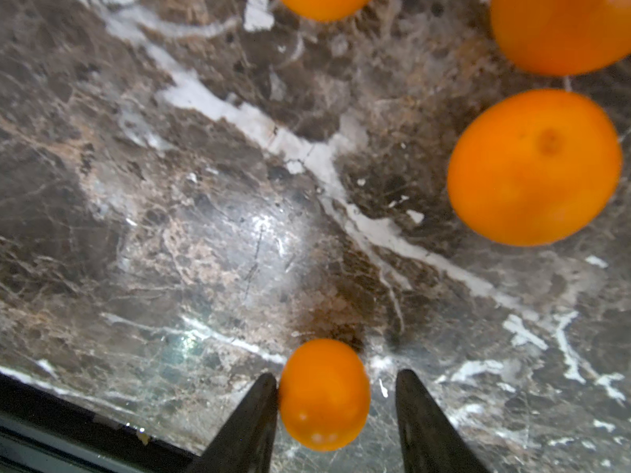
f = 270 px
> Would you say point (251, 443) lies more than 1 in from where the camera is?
yes
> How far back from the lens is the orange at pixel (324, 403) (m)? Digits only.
0.083
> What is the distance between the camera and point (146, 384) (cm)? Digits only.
13.7
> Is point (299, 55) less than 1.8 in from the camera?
no
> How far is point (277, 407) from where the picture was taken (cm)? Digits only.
9.7
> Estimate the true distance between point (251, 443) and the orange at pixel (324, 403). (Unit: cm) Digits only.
2.3
